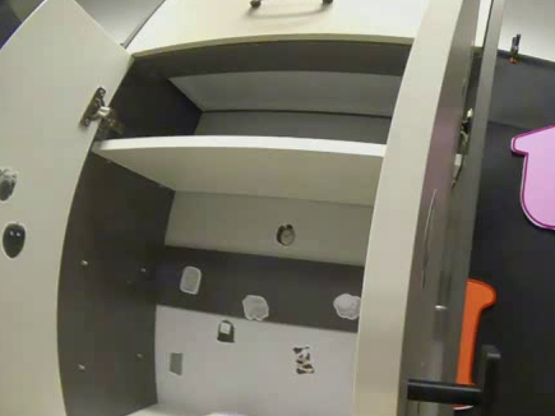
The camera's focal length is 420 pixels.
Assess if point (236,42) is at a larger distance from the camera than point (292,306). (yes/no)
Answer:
no
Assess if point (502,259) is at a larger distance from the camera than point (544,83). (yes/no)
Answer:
no
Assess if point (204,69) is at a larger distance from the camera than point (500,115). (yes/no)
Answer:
no
